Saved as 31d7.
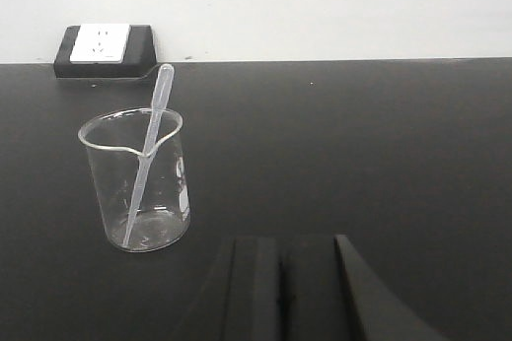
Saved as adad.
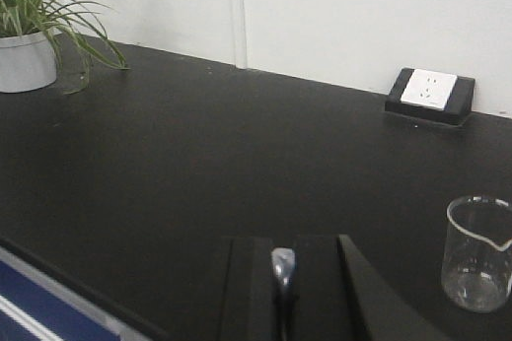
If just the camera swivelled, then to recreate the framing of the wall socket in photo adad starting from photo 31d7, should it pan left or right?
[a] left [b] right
[a]

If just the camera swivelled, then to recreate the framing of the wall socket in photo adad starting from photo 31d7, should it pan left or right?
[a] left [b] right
[a]

